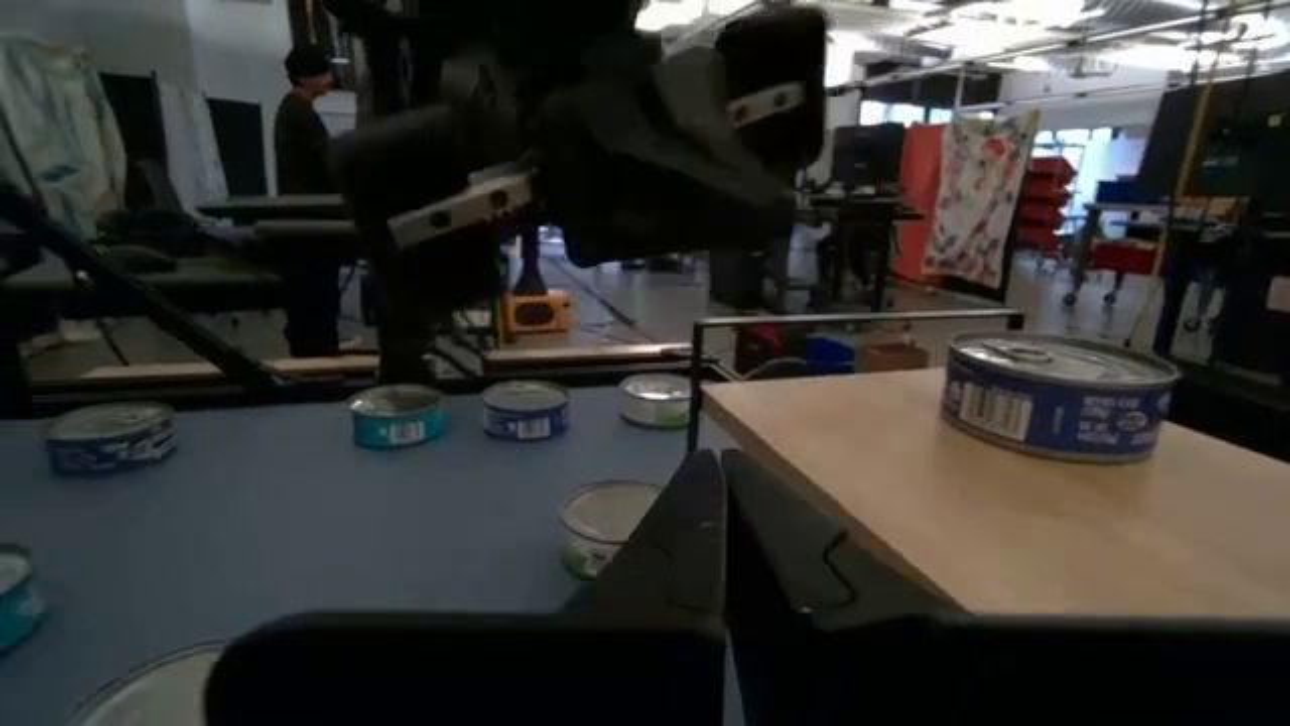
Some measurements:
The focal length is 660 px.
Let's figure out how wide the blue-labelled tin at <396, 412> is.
about 7.8 cm
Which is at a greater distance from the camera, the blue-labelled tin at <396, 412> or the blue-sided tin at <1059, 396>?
the blue-labelled tin
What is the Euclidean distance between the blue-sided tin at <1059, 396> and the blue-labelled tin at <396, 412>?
about 51.8 cm
